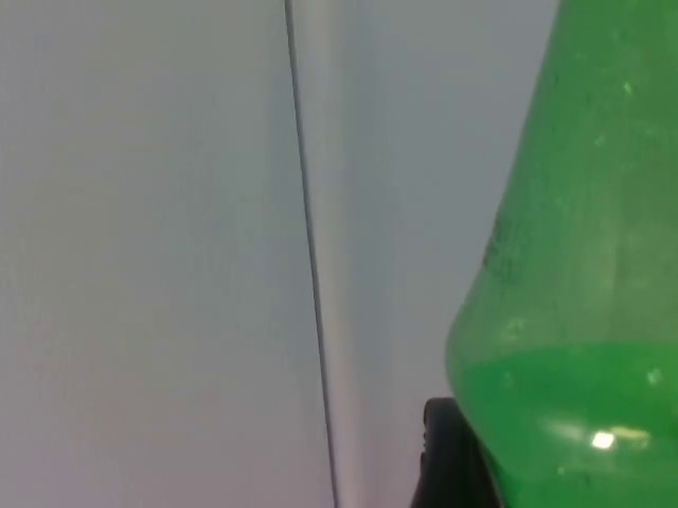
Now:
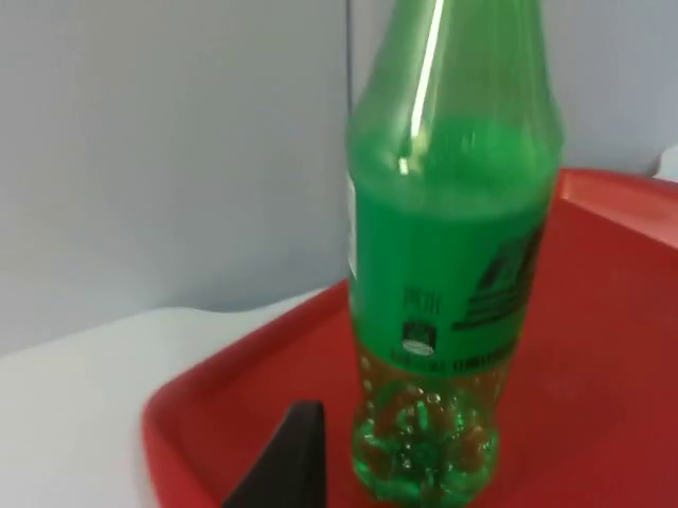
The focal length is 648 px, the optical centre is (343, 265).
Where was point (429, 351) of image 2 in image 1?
out of view
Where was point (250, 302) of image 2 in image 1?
out of view
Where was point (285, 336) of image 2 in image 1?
out of view
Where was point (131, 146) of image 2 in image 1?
out of view
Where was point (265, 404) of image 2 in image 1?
out of view
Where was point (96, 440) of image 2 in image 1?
out of view
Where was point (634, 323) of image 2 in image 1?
out of view
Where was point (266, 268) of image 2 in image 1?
out of view
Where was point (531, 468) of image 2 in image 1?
out of view
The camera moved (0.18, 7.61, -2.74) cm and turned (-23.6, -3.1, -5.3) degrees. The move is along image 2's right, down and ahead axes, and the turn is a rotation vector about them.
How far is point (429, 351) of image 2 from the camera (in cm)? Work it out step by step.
In image 1: out of view, so can't triangulate
Estimated depth ≈ 20.3 cm
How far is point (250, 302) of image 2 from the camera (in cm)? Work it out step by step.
In image 1: out of view, so can't triangulate
Estimated depth ≈ 41.3 cm
